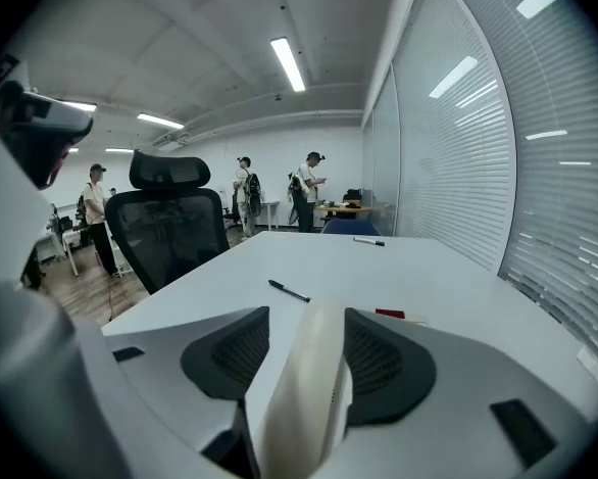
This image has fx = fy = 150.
Identify whichever of the point at (x=400, y=120) and the point at (x=256, y=156) lies farther from the camera. Answer in JSON. -> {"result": "point at (x=256, y=156)"}
Which is further off, the point at (x=214, y=157) or the point at (x=240, y=111)? Answer in JSON. -> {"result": "point at (x=214, y=157)"}
Which is nearer to the camera, would you say: the point at (x=188, y=144) or the point at (x=183, y=131)? Answer in JSON. -> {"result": "point at (x=183, y=131)"}
What depth would a depth sensor at the camera report for the point at (x=322, y=208)? Give it in metres. Answer in JSON. -> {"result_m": 2.37}
Straight-line distance, the point at (x=400, y=120) to the point at (x=188, y=144)? Give it in metres. Answer in JSON. -> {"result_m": 6.11}
How much distance lies between the point at (x=240, y=111) and the point at (x=214, y=157), point to point? Give it in metres. Answer in JSON. -> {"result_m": 1.62}
From the point at (x=322, y=208), how far is the point at (x=183, y=131)? Give it in metres. Answer in JSON. -> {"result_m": 5.08}
